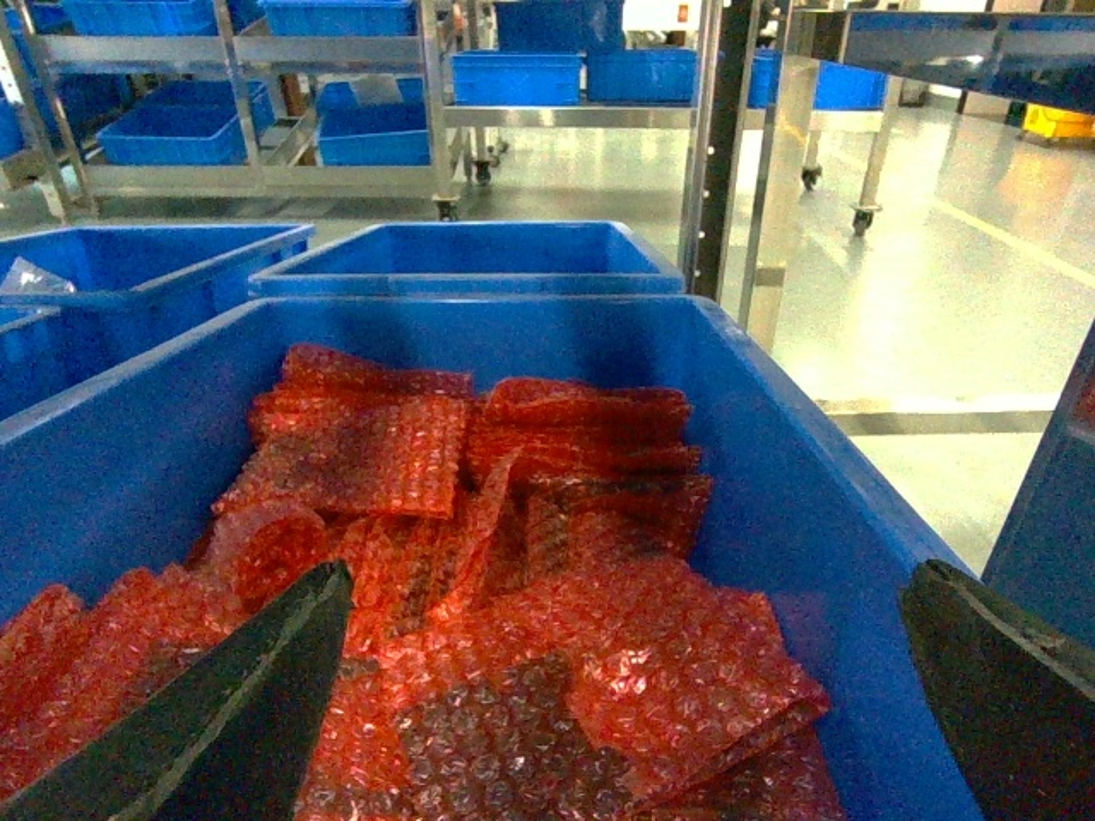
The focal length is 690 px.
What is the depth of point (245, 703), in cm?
7.1
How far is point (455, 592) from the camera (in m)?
0.303
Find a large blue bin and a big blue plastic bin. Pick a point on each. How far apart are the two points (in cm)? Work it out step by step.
Large blue bin: pixel (413, 257), depth ≈ 97.0 cm
Big blue plastic bin: pixel (120, 462), depth ≈ 33.6 cm
Gap in the image plane ≈ 25.5 cm
Depth gap = 97.0 − 33.6 = 63.4 cm
Straight-line distance = √(gap in the image plane² + depth gap²) = √(25.5² + 63.4²) = 68.3 cm
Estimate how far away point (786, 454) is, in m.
0.299
